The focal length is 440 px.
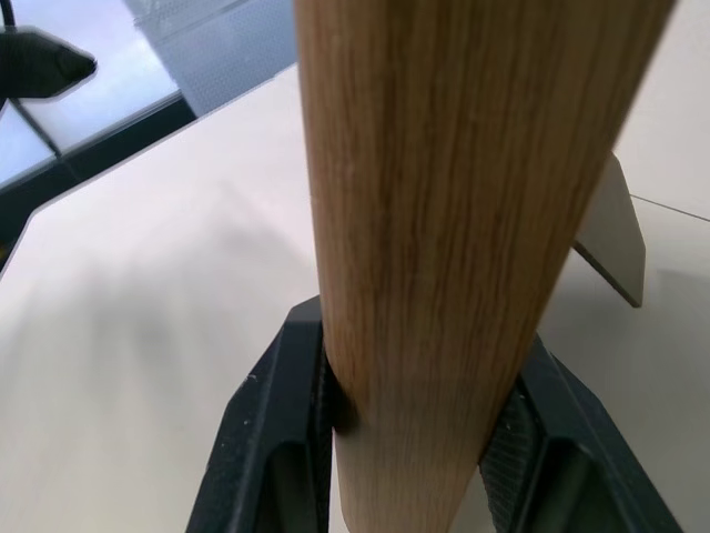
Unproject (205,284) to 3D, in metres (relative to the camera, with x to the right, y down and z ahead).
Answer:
(-0.090, 0.012, 0.276)

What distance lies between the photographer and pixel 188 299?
271 mm

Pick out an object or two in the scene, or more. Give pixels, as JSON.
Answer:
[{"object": "back stand", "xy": [611, 234]}]

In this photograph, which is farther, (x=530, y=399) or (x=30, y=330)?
(x=30, y=330)

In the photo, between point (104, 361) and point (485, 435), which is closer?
point (485, 435)

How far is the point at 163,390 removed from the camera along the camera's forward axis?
215mm

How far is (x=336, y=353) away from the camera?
0.205 ft

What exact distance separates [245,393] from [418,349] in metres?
0.026

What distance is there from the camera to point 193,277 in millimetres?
290

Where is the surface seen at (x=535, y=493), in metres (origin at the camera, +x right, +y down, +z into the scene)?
(0.026, 0.031, 0.060)

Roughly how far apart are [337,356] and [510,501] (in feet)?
0.111

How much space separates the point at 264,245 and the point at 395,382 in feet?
0.769

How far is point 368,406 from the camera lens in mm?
64

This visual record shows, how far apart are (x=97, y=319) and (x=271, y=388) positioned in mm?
288

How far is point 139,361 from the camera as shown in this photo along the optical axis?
24.1 cm

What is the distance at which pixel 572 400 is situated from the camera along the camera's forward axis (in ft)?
0.202

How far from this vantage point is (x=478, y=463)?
7.6 cm

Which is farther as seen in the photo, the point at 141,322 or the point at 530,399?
the point at 141,322
